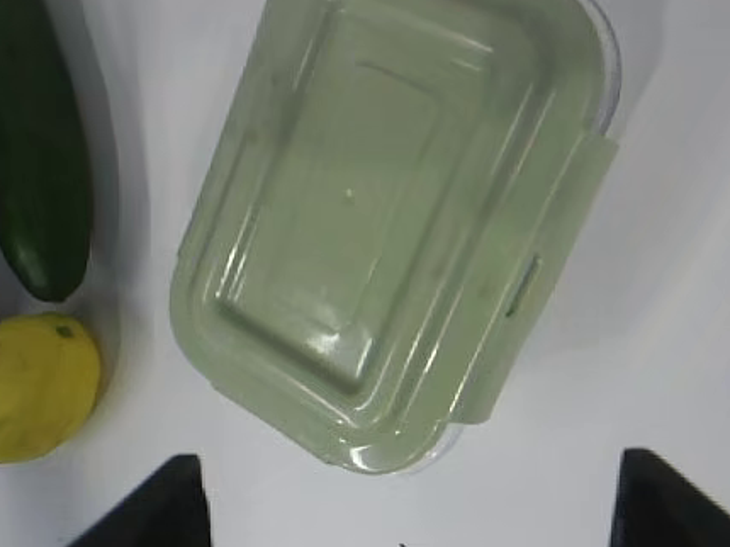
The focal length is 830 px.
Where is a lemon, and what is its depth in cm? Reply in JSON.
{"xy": [29, 381], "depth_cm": 31.2}
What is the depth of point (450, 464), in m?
0.281
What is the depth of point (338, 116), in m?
0.223
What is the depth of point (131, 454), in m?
0.345
